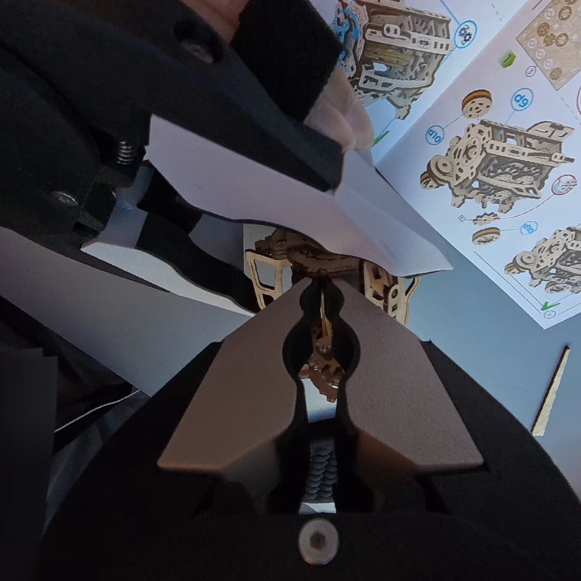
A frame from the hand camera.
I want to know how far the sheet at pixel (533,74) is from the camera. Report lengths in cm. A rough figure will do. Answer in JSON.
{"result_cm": 13}
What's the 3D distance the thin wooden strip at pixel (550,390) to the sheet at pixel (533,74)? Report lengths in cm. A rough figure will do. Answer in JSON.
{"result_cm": 21}
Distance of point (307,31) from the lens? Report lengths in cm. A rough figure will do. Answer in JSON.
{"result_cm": 8}
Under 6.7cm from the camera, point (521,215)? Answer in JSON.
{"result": false}
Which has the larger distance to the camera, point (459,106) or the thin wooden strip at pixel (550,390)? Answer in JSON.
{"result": "thin wooden strip at pixel (550,390)"}
